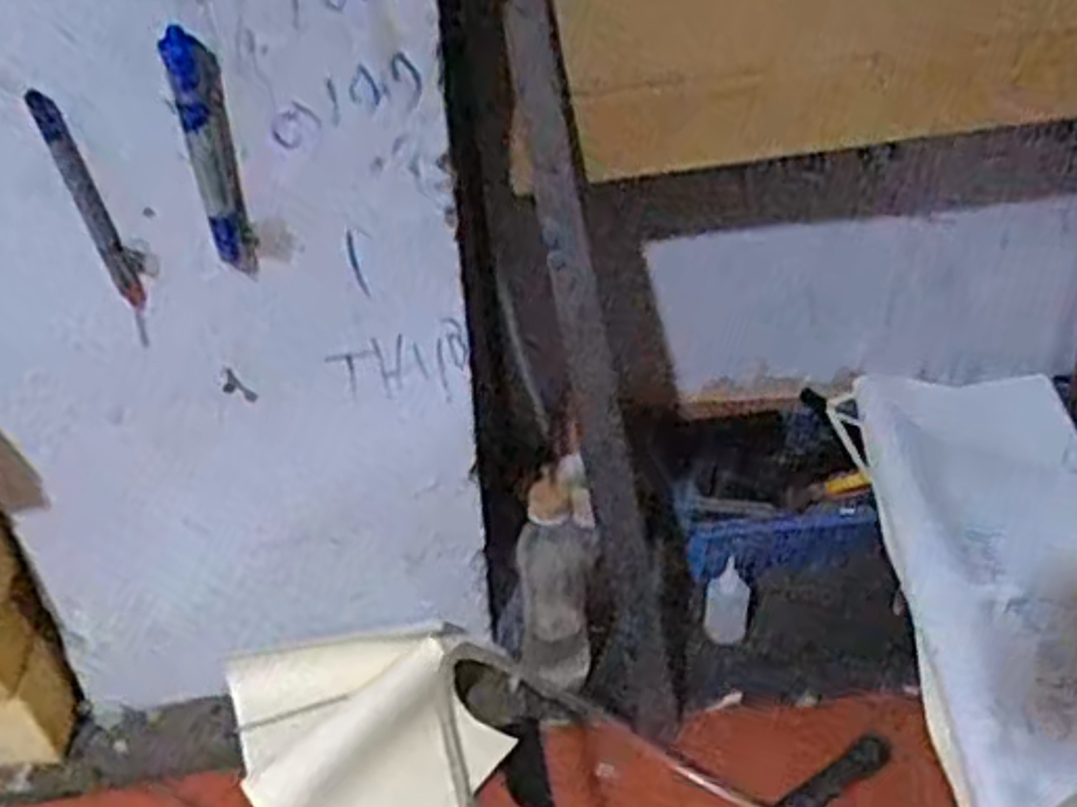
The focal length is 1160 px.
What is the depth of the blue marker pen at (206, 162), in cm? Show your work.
Edge pixels: (178, 25), (247, 273)
Real size parallel to the image plane ~ 14.8 cm
Apparent size = sqrt((247 - 178)**2 + (273 - 25)**2) = 257 px
Depth = focal length * real size / apparent size = 1160 * 14.8 / 257 = 66.8 cm
